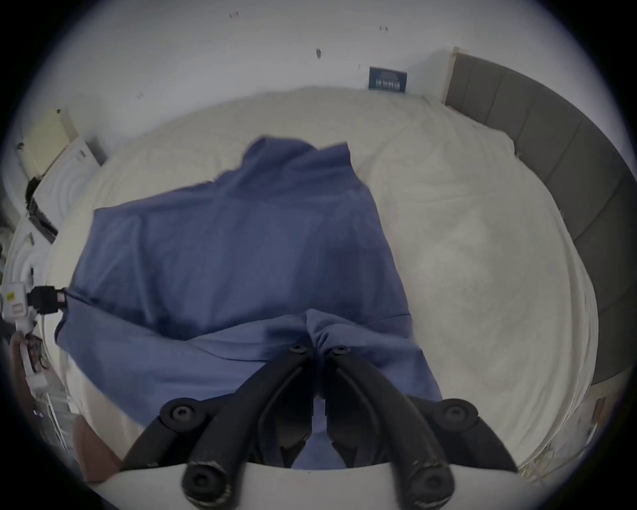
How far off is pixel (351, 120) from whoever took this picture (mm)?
335 mm.

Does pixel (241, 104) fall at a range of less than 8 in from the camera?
No.

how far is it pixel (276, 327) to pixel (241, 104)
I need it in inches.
28.0 in.

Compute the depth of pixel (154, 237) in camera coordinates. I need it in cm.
18.1 cm.

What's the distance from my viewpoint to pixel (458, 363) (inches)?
4.7 in.

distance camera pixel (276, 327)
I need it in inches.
5.0 in.

